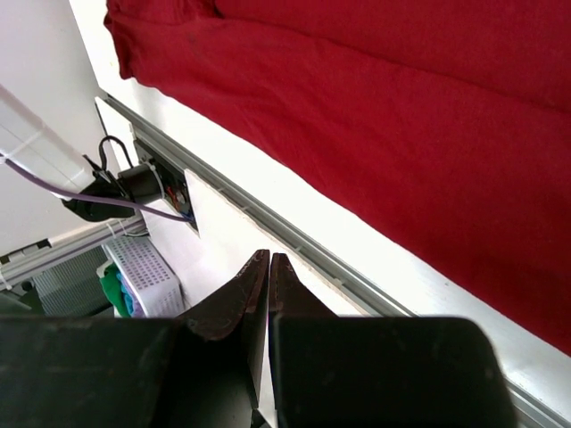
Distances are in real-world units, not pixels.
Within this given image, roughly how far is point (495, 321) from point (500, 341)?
0.044ft

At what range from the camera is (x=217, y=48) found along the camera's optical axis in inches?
11.03

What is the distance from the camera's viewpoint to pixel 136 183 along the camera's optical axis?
1.776 ft

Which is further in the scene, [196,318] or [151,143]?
[151,143]

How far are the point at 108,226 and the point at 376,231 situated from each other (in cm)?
80.5

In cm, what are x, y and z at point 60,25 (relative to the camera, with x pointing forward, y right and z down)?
(63.4, -41.4, -35.7)

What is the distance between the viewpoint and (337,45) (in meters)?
0.19

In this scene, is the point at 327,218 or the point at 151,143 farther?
the point at 151,143

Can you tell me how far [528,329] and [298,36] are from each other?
20.3 cm

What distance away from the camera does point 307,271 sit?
338mm

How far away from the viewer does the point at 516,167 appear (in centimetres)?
15.1

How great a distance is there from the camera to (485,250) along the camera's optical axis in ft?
0.58

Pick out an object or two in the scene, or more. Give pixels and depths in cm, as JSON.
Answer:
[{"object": "small white bin", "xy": [147, 276], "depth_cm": 85.1}, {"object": "metal rail", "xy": [294, 241], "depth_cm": 35.3}]

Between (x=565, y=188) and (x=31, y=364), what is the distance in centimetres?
17.6

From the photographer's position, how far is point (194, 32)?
0.952 ft

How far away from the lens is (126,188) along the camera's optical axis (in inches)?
20.95

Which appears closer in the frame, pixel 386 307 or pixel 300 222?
pixel 386 307

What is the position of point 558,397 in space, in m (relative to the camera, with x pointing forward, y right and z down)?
(0.188, 0.148, 0.096)
